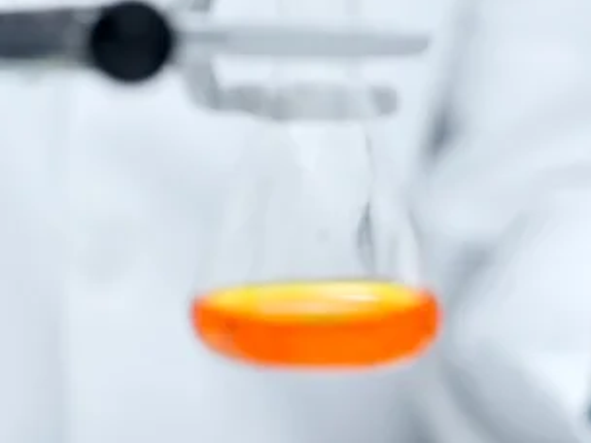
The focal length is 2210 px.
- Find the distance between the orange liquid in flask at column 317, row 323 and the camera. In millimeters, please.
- 709 millimeters
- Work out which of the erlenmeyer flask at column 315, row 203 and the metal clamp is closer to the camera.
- the metal clamp
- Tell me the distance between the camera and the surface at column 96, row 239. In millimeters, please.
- 862 millimeters
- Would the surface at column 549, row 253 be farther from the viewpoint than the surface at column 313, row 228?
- yes
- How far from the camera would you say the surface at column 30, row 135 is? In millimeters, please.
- 838 millimeters
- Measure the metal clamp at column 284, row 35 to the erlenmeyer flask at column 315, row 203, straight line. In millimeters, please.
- 119 millimeters
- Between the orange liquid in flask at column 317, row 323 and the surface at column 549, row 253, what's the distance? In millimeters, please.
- 281 millimeters
